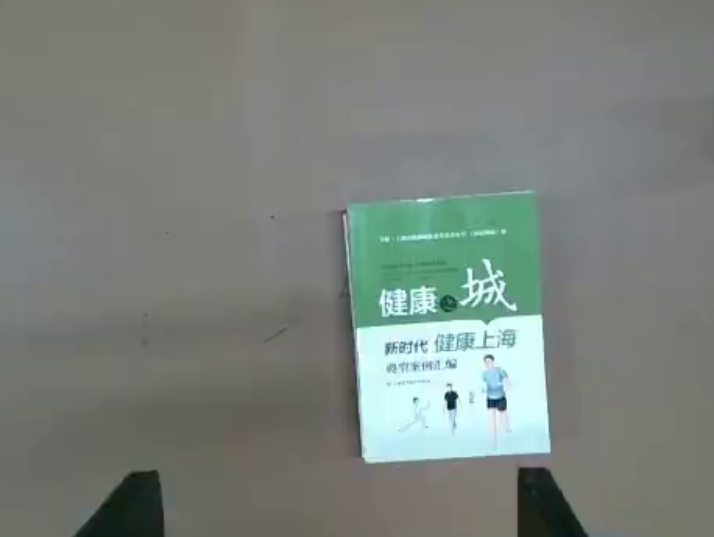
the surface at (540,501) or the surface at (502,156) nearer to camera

The surface at (540,501)

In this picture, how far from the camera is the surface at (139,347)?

599 millimeters

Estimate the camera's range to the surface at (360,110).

585 millimeters

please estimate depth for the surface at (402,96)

584 millimeters

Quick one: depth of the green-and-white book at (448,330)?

554 millimeters

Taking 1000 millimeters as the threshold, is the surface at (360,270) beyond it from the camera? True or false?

False

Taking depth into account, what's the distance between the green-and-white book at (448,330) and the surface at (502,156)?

179 millimeters

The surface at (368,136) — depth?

586 millimeters

